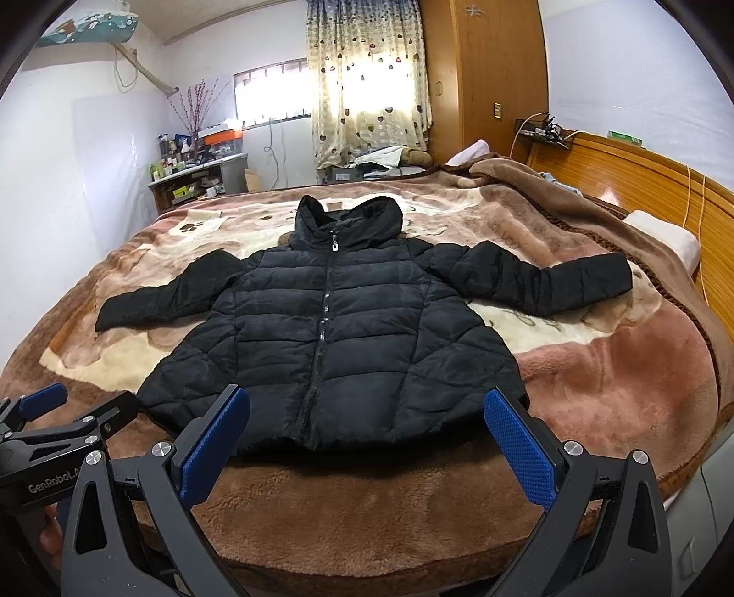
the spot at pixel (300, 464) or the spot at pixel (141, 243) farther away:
The spot at pixel (141, 243)
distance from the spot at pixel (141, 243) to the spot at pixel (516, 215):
137 cm
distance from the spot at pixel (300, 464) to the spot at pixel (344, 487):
5 cm
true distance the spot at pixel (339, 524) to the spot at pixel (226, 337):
32 cm
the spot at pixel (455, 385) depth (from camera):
28 cm
